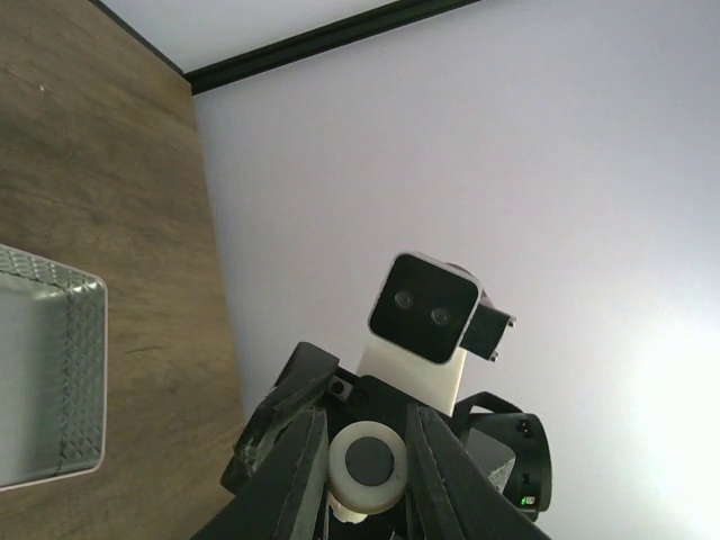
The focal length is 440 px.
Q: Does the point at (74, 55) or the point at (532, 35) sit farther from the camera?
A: It would be the point at (532, 35).
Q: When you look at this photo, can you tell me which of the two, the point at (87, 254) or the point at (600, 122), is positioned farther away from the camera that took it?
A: The point at (600, 122), it's more distant.
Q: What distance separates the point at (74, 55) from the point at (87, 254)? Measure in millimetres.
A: 245 mm
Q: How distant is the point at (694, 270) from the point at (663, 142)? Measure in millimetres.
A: Approximately 203 mm.
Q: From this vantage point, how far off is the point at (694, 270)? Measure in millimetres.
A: Approximately 657 mm.
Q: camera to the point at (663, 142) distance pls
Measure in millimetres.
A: The point at (663, 142) sits about 675 mm away.
